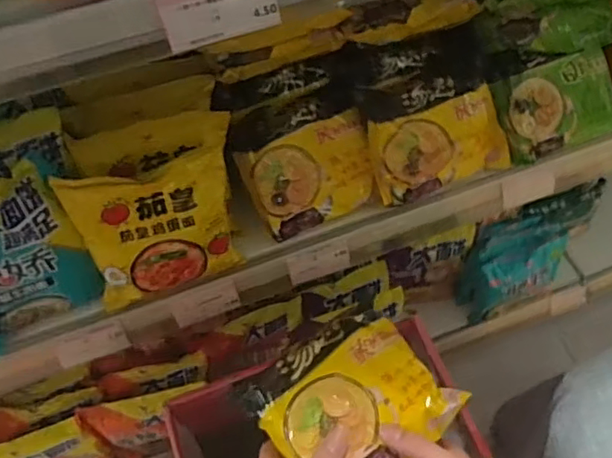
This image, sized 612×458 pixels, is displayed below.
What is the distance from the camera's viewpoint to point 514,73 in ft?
2.126

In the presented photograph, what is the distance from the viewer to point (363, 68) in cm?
63.8

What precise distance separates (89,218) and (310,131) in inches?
9.03

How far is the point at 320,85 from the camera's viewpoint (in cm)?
63.7

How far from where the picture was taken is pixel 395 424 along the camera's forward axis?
18.62 inches

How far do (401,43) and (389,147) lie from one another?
0.416ft

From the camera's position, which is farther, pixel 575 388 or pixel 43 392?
pixel 43 392

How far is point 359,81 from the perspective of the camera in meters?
0.643

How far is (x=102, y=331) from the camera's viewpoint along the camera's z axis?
0.609 meters

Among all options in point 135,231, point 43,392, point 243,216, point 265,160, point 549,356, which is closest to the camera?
point 135,231

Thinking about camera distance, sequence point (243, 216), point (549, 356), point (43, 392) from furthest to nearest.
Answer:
point (549, 356) > point (43, 392) > point (243, 216)

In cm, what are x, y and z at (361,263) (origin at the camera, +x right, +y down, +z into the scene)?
(8.4, 5.2, 90.1)

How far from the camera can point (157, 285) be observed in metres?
0.587

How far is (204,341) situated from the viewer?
0.819 metres

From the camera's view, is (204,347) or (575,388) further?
(204,347)

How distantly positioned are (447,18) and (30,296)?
503 mm

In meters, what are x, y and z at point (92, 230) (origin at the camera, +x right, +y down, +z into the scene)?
(-0.192, 0.001, 0.543)

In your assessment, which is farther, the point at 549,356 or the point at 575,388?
the point at 549,356

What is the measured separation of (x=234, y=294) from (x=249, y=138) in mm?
169

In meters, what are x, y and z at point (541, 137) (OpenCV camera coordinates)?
(0.266, -0.104, 0.658)

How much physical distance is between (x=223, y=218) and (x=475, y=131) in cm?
28.3

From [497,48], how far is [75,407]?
667 millimetres

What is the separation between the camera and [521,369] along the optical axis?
1.184m
